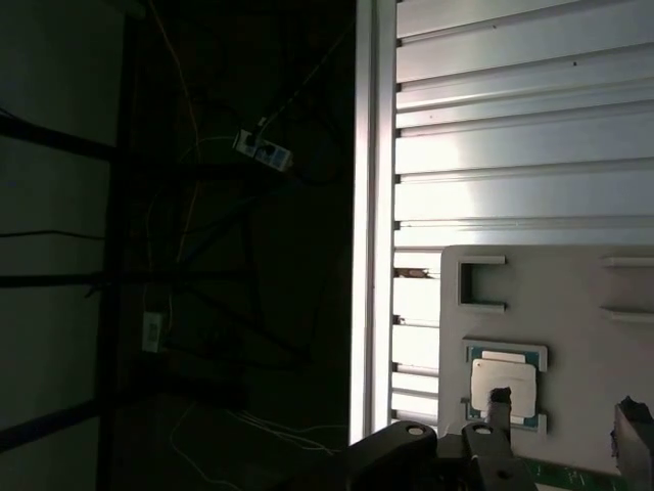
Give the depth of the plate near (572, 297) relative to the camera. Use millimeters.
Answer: 263
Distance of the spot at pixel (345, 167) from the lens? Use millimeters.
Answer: 1142
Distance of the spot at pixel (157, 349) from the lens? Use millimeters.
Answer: 1331
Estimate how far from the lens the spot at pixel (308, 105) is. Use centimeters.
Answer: 119.8
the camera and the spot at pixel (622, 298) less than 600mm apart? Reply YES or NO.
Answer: YES
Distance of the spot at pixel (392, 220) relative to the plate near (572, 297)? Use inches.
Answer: 5.2
